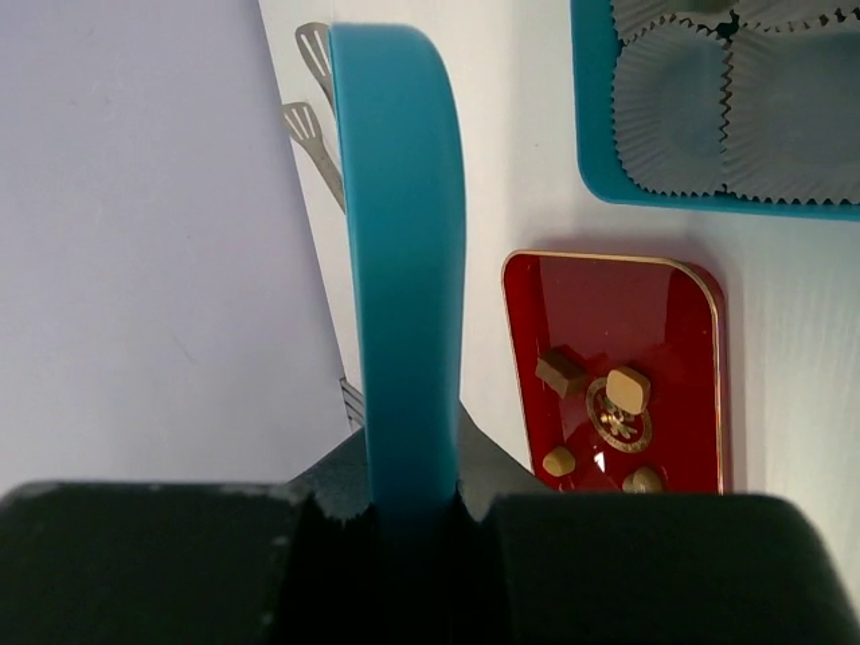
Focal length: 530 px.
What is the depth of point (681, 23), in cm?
21.7
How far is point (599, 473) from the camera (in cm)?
39.7
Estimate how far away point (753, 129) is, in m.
0.217
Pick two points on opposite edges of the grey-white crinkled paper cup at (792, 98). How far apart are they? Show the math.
Real span: about 6.0 cm
Edge pixels: (792, 32), (792, 200)
Apparent span = 200 - 32 = 168 px
